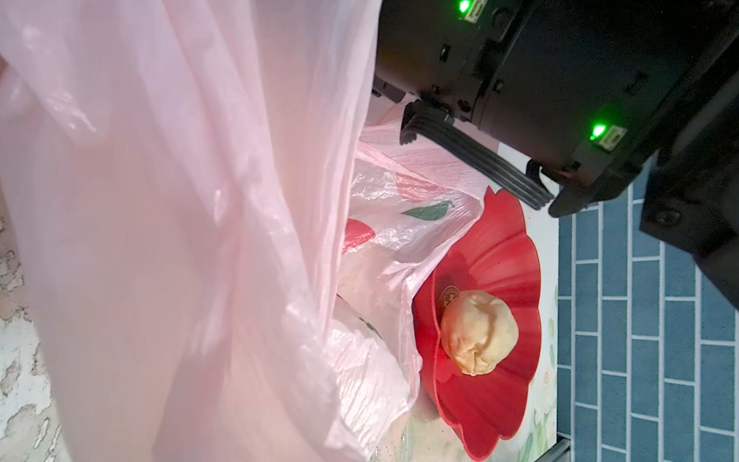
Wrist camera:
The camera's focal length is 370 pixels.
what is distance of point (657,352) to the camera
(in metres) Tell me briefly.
Point (657,352) lies at roughly 0.697 m from the camera.
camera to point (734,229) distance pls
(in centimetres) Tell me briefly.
From where the picture was taken, point (734,229) is about 11.7 cm away.
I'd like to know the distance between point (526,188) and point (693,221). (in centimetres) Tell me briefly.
The actual distance between point (526,188) and point (693,221) is close to 4.4 cm.
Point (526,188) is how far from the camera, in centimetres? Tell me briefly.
Looking through the camera, point (526,188) is about 14.6 cm away.
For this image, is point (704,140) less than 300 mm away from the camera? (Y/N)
Y
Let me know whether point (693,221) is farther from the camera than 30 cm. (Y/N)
N
